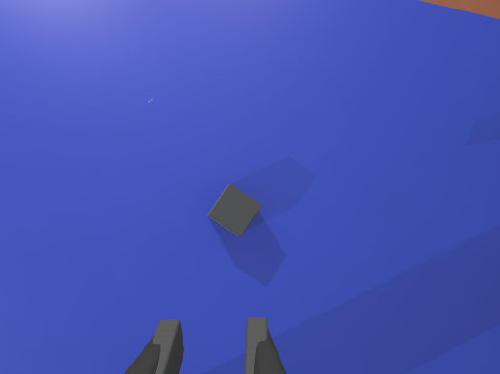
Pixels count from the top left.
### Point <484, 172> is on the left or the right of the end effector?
Right.

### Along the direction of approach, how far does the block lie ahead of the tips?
About 11 centimetres.

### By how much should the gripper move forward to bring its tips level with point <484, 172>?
About 18 centimetres.

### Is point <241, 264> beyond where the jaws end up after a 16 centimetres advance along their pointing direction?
Nope.

